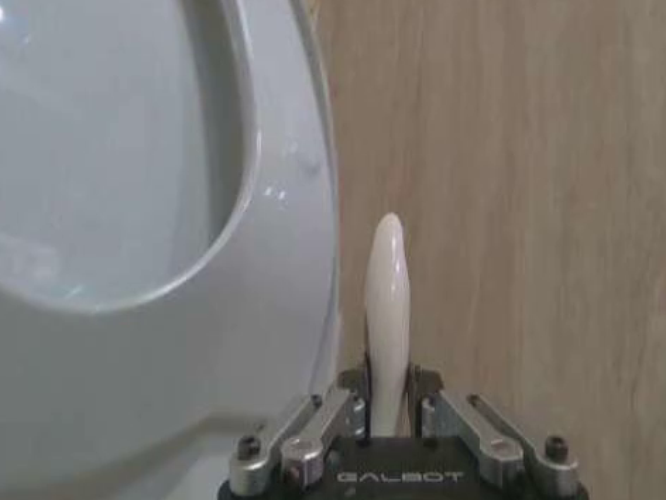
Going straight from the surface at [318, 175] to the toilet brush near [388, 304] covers 0.168 m.
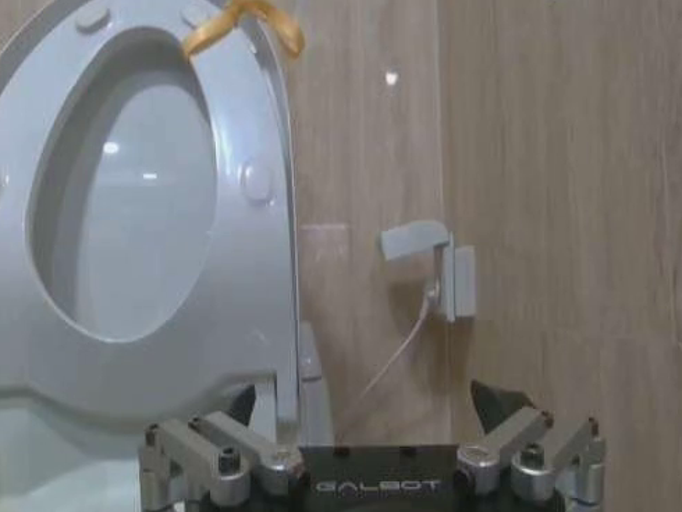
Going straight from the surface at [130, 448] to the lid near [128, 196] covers 0.230 m.
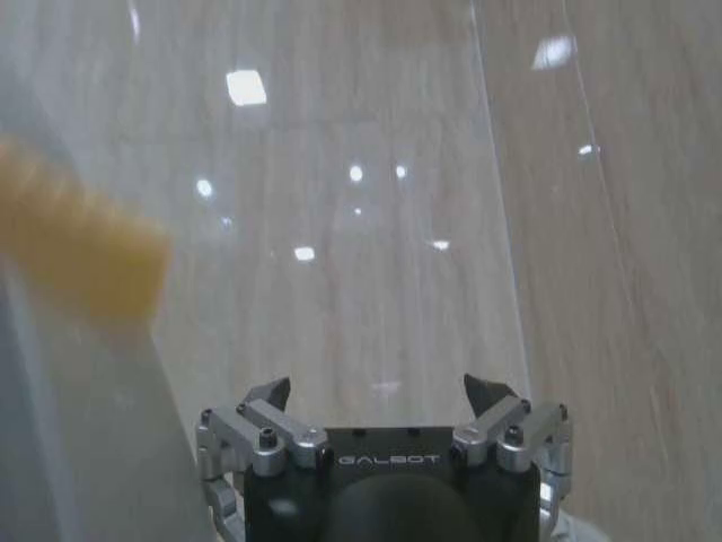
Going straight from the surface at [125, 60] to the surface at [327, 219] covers 0.506 m.
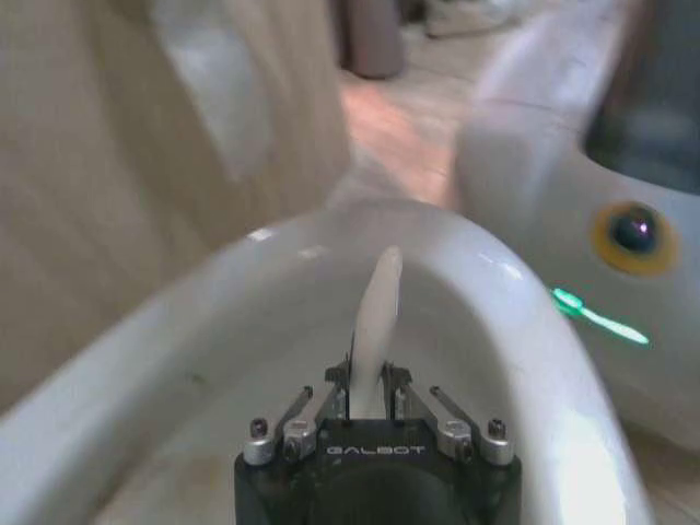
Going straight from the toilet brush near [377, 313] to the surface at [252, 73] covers 0.551 m.
